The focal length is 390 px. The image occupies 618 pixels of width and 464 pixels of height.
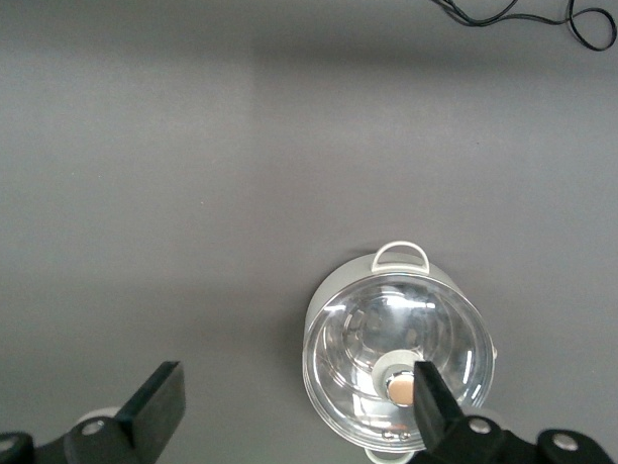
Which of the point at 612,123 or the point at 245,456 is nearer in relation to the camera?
the point at 612,123

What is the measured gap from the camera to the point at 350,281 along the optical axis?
0.494 meters

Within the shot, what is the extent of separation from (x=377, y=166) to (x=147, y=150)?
0.348 m

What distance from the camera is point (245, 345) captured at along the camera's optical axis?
63.3 centimetres

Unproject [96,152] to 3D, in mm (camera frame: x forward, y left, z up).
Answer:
(602, 325, 122)

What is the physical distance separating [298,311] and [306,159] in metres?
0.238

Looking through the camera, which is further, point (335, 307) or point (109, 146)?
point (109, 146)

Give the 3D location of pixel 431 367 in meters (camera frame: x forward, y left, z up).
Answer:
(0.137, -0.044, -0.048)

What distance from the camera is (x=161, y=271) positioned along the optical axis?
623 mm

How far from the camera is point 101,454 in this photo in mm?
95

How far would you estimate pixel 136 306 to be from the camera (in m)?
0.633

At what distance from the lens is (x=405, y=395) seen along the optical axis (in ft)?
1.397

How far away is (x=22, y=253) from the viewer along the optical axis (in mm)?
630

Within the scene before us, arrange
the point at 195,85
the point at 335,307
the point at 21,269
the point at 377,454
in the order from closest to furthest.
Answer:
the point at 335,307 → the point at 377,454 → the point at 195,85 → the point at 21,269

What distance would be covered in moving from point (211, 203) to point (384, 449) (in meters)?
0.417

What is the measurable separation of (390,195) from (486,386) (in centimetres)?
29.3

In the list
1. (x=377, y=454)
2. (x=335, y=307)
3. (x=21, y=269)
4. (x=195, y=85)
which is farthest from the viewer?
(x=21, y=269)

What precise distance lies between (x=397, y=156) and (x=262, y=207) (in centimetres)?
21.8

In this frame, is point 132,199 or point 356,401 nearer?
point 356,401

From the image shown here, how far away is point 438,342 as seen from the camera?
0.570 meters

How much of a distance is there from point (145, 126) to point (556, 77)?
0.609 m

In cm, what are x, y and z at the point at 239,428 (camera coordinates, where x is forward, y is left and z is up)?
(65.4, 11.7, -33.1)

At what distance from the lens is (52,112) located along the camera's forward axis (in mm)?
597
